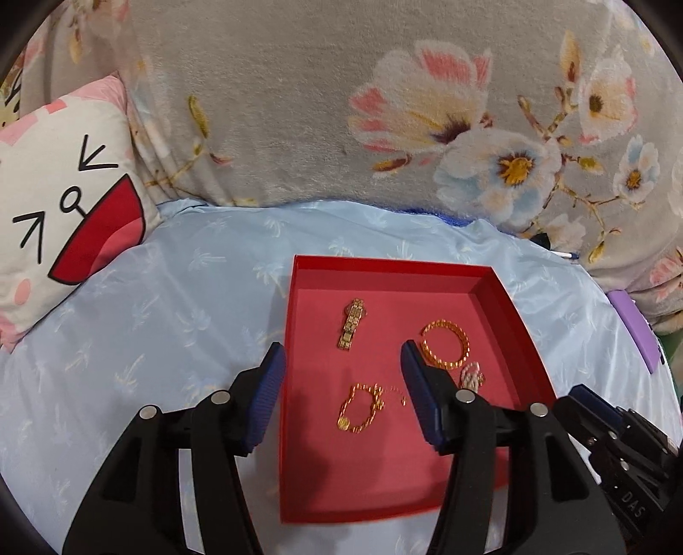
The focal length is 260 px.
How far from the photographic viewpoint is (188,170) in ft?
1.17

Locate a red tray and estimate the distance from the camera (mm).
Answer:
[386, 263], 281 mm

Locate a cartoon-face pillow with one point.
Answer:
[64,205]

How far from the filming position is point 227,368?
8.42 inches

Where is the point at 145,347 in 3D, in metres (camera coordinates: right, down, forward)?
(-0.202, 0.073, 0.209)

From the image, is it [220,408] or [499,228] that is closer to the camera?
[220,408]

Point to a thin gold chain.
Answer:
[360,405]

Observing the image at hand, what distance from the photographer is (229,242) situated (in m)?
0.32

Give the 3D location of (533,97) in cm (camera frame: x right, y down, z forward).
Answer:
(25.5, -23.9, 21.5)

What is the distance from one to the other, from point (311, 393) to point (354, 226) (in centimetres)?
23.6

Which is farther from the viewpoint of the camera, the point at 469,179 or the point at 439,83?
the point at 469,179

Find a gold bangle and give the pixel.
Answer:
(446, 345)

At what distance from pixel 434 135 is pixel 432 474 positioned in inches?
15.15

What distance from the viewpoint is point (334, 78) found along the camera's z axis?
0.828ft

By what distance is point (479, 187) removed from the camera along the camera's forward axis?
1.173 feet

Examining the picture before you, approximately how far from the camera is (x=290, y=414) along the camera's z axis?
0.19 metres

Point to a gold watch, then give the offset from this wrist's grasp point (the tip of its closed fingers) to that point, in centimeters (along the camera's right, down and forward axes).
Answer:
[352,325], offset (1.1, 1.3, 13.0)

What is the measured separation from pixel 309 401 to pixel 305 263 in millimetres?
139

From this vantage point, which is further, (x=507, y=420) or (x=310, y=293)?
(x=310, y=293)

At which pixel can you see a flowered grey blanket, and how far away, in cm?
(342, 107), 28.5 cm

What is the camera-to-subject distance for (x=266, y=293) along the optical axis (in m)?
0.28

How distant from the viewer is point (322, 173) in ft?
1.21

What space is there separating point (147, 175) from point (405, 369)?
1.697ft
